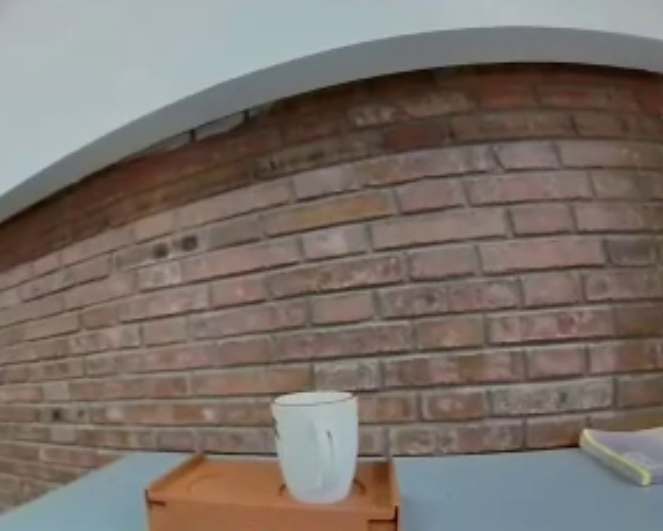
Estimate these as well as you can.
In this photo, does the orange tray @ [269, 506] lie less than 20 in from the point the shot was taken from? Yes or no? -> Yes.
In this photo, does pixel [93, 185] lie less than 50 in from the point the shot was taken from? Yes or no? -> Yes.
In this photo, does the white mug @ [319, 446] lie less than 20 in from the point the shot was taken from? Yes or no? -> Yes.
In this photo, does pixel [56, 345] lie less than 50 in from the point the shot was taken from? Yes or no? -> Yes.
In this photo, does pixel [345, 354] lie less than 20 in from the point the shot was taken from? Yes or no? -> No.
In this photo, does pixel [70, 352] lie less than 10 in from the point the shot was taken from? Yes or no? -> No.
